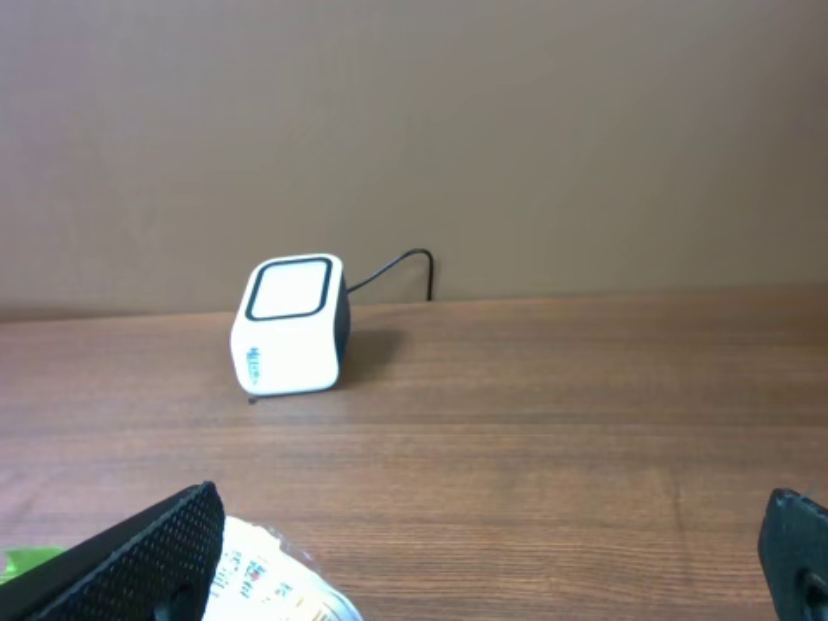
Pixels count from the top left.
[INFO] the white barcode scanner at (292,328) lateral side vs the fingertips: left
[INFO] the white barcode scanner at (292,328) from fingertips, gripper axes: left 171 mm, down 140 mm, forward 349 mm
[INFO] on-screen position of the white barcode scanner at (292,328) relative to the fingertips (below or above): above
